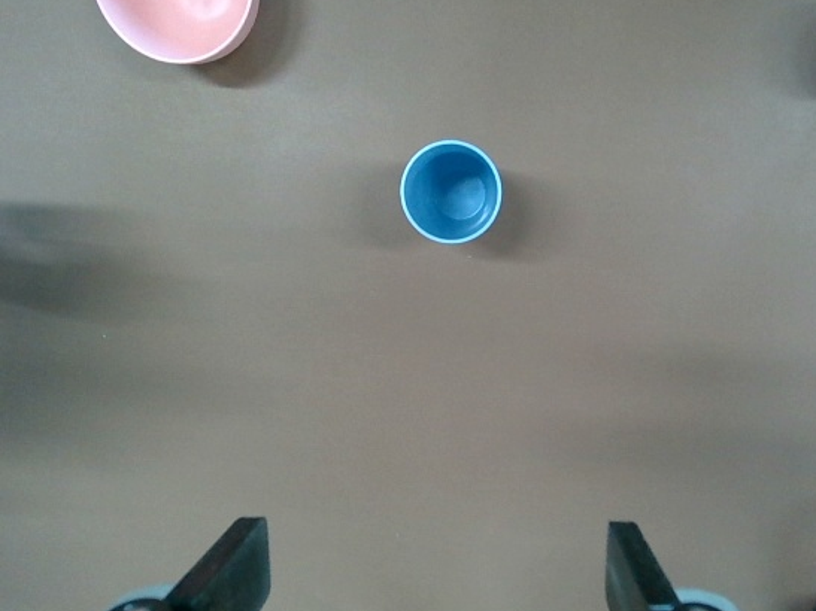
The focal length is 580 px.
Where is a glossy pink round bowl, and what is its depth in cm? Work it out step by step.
Location: (173, 8)
Opposite edges: (102, 14), (257, 14)
Apparent size = 257 − 102 = 155 px
True size ≈ 12.6 cm
Distance from the camera = focal length × true size / apparent size = 580 × 12.6 / 155 = 47.1 cm
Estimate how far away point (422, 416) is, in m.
0.597
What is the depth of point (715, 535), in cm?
61.6
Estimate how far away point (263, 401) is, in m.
0.600
